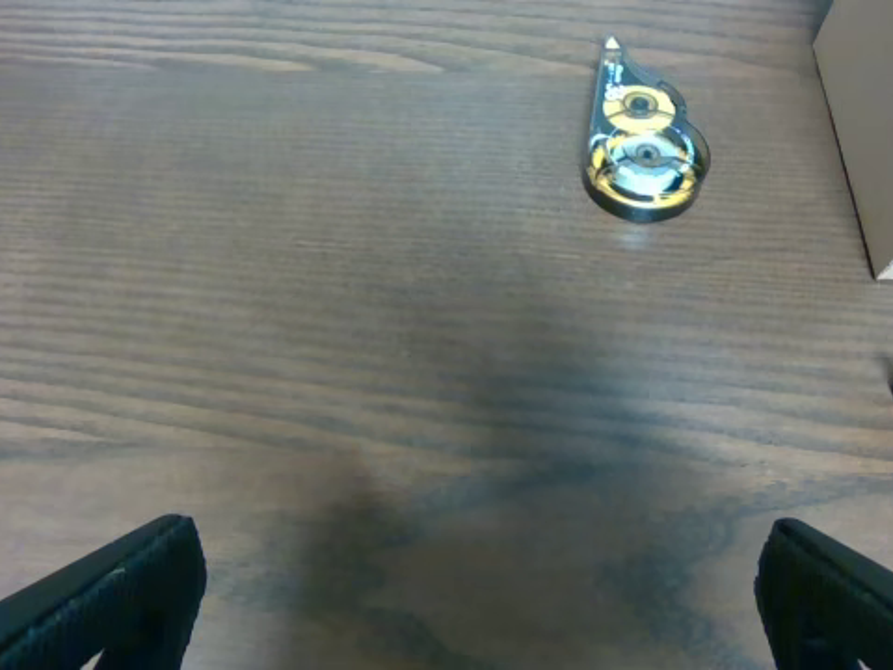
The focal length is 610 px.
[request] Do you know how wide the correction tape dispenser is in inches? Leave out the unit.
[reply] 1.7
